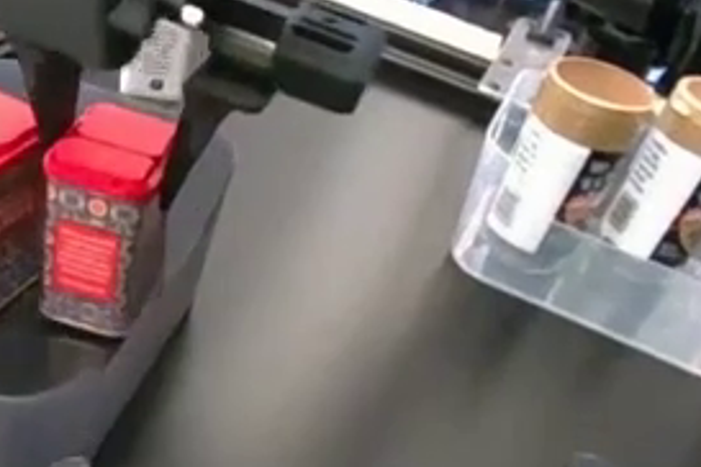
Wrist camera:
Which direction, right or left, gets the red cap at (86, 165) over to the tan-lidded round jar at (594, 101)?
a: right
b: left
a
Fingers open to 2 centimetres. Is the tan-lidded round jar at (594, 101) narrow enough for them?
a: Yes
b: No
b
